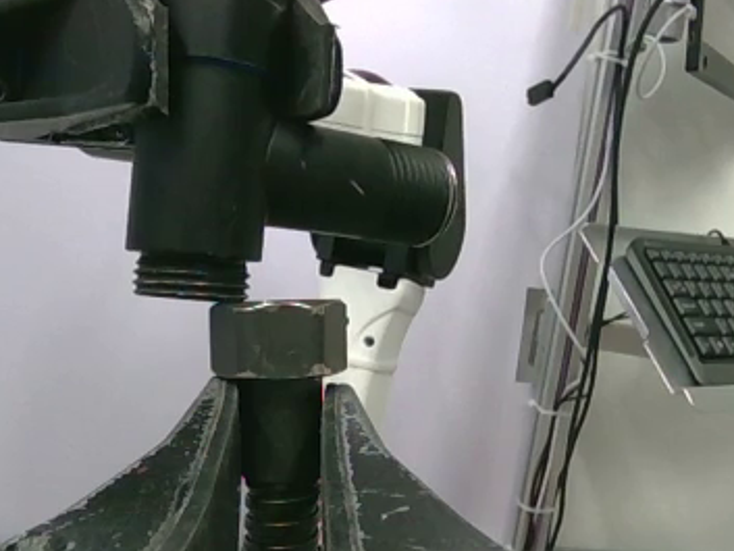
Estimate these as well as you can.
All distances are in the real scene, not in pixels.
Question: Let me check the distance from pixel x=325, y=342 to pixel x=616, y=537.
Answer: Best guess: 95.7 cm.

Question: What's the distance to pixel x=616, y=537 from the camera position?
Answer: The depth is 99.3 cm.

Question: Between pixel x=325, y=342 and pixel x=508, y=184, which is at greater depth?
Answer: That's pixel x=508, y=184.

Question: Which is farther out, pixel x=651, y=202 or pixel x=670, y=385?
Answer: Pixel x=651, y=202.

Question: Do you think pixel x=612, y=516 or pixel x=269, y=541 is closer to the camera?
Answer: That would be pixel x=269, y=541.

